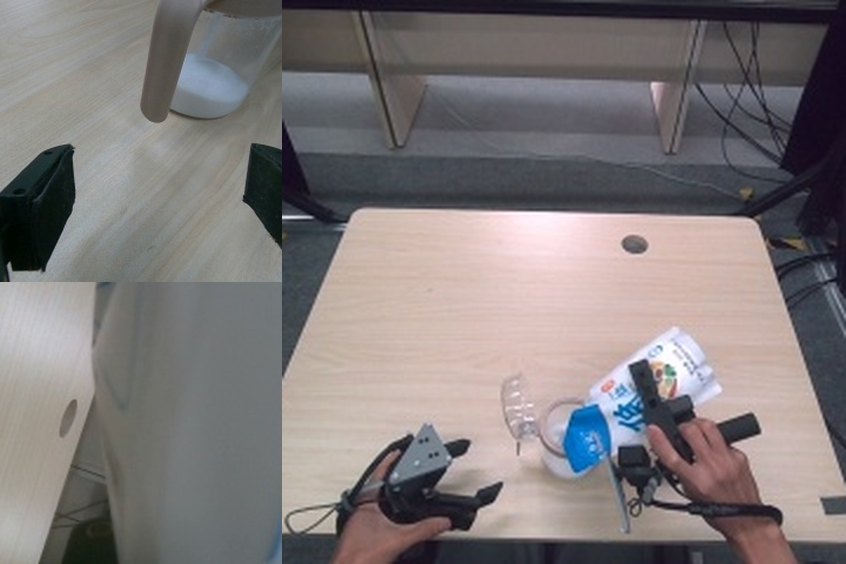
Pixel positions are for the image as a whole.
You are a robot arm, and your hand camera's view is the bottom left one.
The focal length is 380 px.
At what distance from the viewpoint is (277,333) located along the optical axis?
5.3 centimetres

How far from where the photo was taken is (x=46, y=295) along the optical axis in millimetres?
300

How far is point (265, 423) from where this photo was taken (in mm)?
53

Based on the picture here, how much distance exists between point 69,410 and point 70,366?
7.0cm

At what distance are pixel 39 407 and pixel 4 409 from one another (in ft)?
0.220

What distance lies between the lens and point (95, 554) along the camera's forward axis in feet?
0.263

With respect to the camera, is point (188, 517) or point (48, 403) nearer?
point (188, 517)

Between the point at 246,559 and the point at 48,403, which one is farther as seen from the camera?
the point at 48,403

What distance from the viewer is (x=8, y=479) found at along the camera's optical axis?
0.360 m

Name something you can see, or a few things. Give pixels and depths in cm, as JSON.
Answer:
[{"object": "pouch", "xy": [251, 433], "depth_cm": 5.4}]

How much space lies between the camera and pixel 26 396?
0.335 m

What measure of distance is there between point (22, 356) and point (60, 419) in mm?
155

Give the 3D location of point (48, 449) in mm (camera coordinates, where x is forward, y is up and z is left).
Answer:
(444, -31, 104)

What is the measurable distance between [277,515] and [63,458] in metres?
0.485

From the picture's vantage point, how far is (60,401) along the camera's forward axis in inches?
16.63

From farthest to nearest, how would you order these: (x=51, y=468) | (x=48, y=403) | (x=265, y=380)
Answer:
(x=51, y=468)
(x=48, y=403)
(x=265, y=380)

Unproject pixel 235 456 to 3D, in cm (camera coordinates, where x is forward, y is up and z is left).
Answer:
(5.4, -0.5, -1.4)

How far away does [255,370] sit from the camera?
0.053 meters
